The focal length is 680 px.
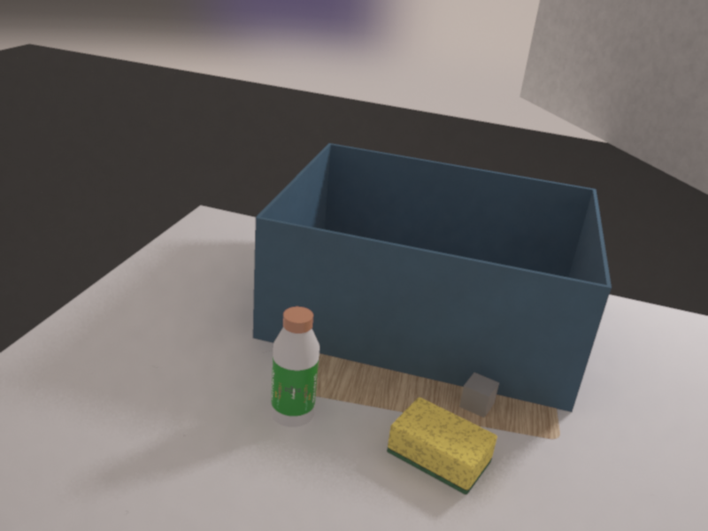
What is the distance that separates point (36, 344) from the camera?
814 millimetres

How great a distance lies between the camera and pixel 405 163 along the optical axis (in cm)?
102.1

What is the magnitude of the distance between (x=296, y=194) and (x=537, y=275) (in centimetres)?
34.8

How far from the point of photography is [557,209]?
0.993m

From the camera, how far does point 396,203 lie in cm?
105.4

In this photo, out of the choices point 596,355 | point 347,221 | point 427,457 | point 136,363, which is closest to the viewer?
point 427,457

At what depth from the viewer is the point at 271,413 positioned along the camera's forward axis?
0.742 metres

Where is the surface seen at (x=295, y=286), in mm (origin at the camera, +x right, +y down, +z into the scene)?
(-71, 25, 813)

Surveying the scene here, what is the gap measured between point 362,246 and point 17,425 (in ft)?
1.336

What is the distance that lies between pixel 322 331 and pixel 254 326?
0.090m

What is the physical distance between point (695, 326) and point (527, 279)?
1.357 ft

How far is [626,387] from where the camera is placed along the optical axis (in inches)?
33.31

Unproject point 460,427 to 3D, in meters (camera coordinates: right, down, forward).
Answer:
(0.110, 0.167, 0.697)

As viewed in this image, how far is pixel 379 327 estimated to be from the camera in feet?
2.655

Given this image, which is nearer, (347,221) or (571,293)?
(571,293)

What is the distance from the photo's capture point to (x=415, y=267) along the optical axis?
761 millimetres

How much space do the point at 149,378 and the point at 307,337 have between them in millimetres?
216

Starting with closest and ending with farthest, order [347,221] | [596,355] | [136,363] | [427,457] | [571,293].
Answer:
[427,457] < [571,293] < [136,363] < [596,355] < [347,221]

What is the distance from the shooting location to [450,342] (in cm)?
79.3

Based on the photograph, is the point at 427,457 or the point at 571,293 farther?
the point at 571,293

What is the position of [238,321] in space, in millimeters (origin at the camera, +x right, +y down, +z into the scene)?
(-153, 74, 896)

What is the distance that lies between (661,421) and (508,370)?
0.624ft
